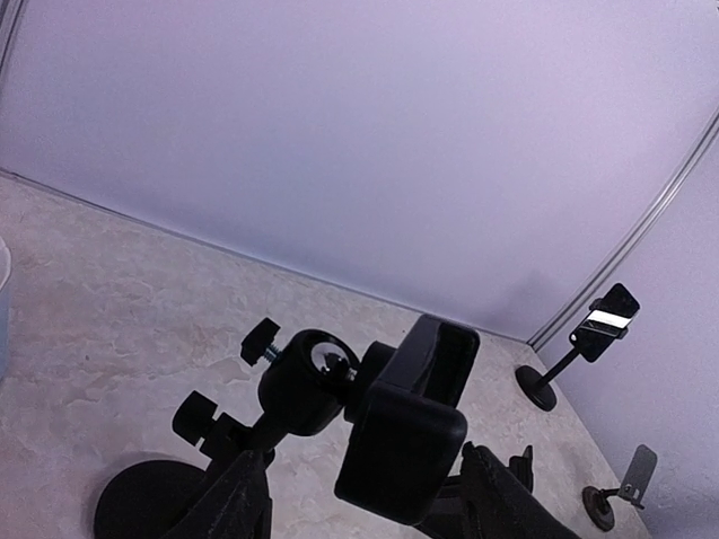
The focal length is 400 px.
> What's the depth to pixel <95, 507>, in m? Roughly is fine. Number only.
0.19
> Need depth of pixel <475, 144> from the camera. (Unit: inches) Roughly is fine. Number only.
22
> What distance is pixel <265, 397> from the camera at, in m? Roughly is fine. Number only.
0.12
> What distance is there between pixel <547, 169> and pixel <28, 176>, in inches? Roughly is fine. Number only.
31
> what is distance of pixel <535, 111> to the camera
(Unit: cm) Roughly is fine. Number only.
54
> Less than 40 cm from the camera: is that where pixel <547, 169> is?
No
